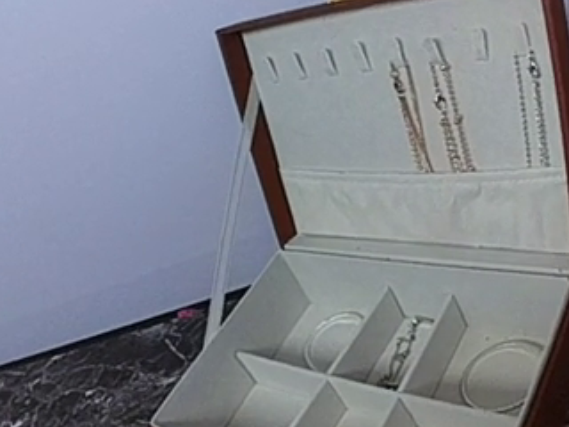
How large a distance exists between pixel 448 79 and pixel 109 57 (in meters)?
0.26

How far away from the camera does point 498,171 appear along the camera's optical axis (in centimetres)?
33.8

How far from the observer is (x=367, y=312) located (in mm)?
445

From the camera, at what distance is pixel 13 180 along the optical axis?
52.0cm

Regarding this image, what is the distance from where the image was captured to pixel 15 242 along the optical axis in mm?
560

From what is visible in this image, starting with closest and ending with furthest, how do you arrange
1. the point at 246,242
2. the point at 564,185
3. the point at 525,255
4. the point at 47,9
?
the point at 564,185
the point at 525,255
the point at 47,9
the point at 246,242

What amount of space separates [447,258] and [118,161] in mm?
285

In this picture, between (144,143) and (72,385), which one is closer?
(144,143)

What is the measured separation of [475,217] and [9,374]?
526mm

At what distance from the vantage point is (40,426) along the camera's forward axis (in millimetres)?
524

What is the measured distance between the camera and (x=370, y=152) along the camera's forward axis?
39.3 cm

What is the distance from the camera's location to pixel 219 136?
1.587 feet

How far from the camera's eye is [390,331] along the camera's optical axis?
1.364ft

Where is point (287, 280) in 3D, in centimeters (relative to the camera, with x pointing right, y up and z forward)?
(0.2, -5.1, 46.4)

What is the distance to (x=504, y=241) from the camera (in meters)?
0.35

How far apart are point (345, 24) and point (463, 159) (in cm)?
10.9

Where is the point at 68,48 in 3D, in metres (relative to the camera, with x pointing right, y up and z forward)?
(-0.171, 0.127, 0.448)

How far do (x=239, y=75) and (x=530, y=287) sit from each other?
0.24 m

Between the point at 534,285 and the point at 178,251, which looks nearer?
the point at 534,285

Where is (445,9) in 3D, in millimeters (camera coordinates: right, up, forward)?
(87, 112, 313)

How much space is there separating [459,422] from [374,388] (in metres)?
0.06

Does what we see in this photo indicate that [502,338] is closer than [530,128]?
No

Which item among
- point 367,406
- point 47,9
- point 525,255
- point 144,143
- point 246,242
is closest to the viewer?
point 525,255
